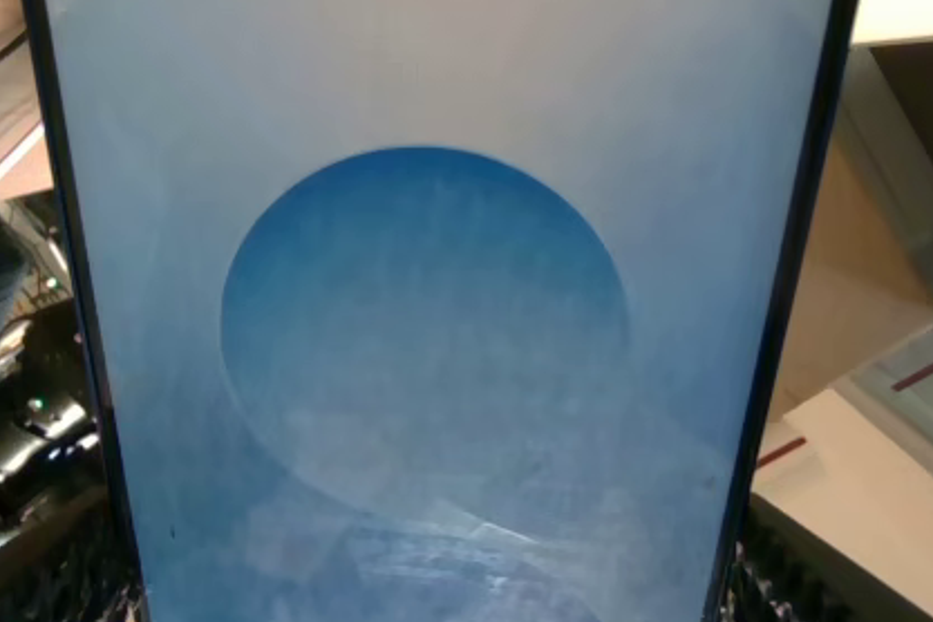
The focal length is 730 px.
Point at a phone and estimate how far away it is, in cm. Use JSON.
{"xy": [441, 90], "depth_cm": 7.2}
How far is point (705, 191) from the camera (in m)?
0.073
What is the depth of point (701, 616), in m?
0.092
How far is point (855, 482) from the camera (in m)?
2.685
